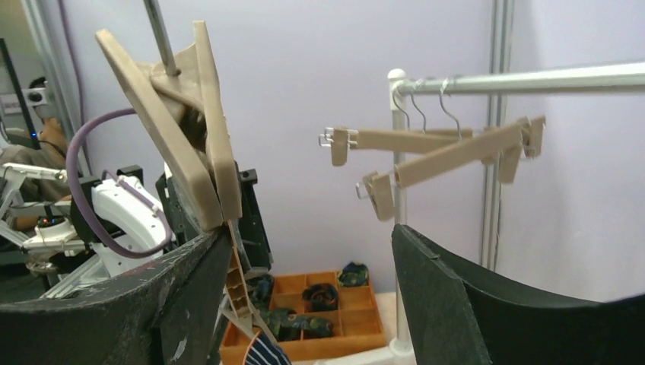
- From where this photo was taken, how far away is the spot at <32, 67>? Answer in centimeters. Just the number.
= 69.2
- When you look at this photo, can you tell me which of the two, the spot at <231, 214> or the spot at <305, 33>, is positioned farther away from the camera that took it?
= spot at <305, 33>
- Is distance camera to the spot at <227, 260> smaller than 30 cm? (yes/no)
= yes
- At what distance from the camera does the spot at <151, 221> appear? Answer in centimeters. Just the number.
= 43.5
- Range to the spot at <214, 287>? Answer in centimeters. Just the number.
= 12.1
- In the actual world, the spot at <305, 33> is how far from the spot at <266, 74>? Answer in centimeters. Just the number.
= 12.8
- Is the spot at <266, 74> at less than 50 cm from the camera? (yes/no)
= no
